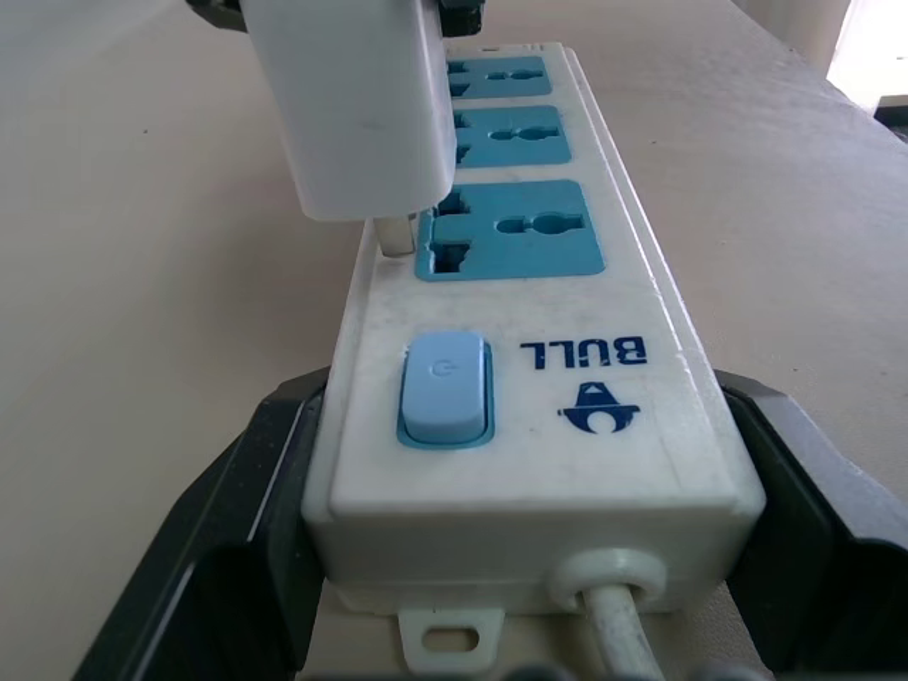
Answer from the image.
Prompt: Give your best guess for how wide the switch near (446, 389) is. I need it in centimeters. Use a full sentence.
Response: The breadth of the switch near (446, 389) is about 1.1 centimeters.

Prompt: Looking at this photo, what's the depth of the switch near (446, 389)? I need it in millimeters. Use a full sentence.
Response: Along the camera's viewing axis, the switch near (446, 389) is 75 millimeters out.

